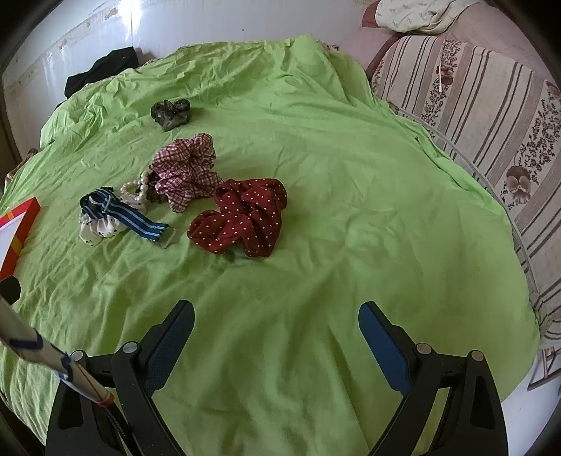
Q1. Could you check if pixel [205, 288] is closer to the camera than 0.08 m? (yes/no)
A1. No.

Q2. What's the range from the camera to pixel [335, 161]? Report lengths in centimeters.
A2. 27.9 cm.

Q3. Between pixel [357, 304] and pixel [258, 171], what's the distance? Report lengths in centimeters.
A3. 20.1 cm.

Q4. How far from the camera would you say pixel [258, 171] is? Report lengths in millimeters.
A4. 268 mm.

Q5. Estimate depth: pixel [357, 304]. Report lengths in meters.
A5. 0.148 m.

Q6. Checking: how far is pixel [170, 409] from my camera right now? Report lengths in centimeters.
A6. 9.4 cm.

